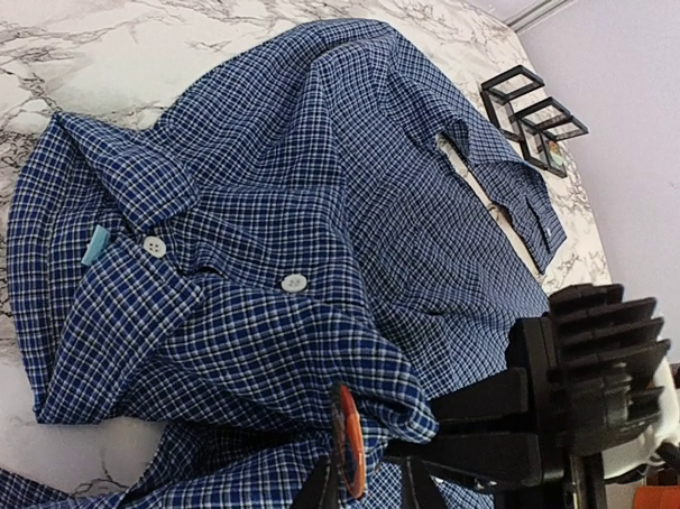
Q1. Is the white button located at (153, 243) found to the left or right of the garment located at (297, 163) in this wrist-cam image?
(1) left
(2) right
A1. 1

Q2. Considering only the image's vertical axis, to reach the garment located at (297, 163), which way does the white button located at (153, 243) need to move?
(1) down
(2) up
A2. 2

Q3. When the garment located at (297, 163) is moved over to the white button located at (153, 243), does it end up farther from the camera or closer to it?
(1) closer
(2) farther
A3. 1

